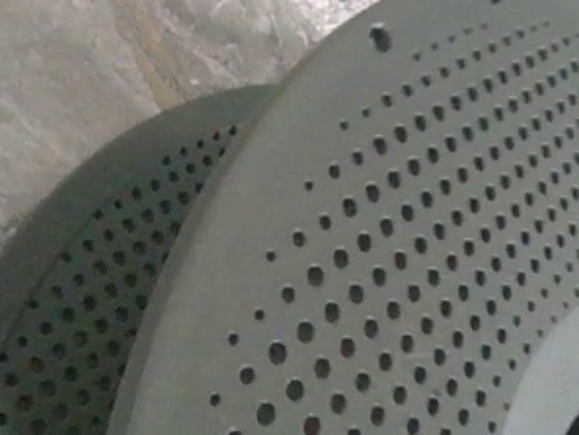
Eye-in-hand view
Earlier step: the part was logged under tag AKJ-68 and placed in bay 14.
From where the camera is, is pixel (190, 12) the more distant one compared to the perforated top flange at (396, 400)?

Yes.

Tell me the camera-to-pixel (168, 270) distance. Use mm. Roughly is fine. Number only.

76

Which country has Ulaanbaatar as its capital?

Ulaanbaatar is the capital of Mongolia.

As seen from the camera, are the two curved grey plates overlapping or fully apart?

Overlapping in view

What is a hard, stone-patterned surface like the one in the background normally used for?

It is normally used as a durable covering for places such as floors or countertops.

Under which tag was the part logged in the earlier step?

The part was logged under tag AKJ-68.

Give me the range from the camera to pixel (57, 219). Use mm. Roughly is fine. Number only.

136

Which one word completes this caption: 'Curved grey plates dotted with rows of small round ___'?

Holes

